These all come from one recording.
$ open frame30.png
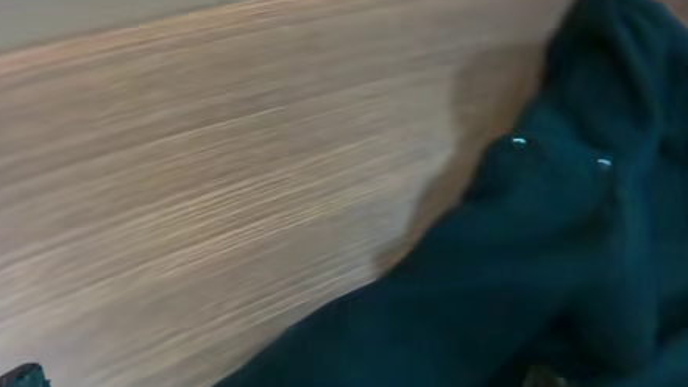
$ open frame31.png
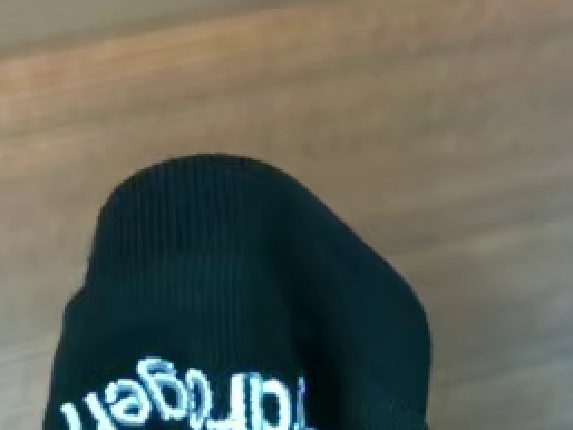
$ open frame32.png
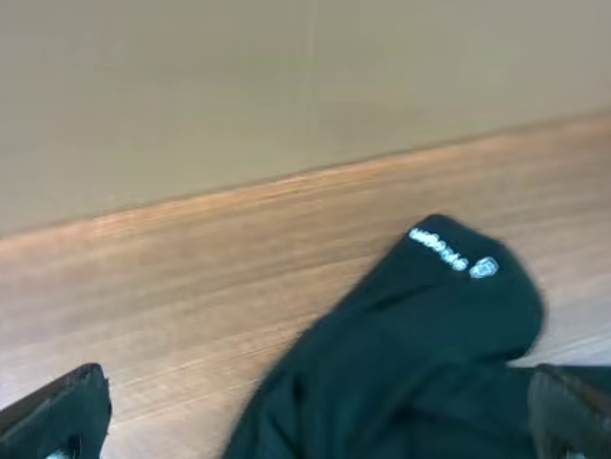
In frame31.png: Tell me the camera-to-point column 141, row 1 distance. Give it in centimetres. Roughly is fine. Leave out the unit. 24
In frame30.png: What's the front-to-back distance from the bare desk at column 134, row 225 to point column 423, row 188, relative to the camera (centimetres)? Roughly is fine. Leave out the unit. 6
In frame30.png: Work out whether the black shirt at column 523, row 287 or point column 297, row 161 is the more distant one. point column 297, row 161
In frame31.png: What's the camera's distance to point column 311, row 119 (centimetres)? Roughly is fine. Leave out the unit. 24
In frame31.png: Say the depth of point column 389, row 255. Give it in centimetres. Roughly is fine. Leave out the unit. 23
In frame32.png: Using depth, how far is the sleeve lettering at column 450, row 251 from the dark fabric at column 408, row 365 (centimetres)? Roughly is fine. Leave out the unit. 11
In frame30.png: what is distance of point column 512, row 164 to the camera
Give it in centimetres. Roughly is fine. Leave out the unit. 28
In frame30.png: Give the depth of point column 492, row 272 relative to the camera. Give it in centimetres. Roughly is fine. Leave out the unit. 25
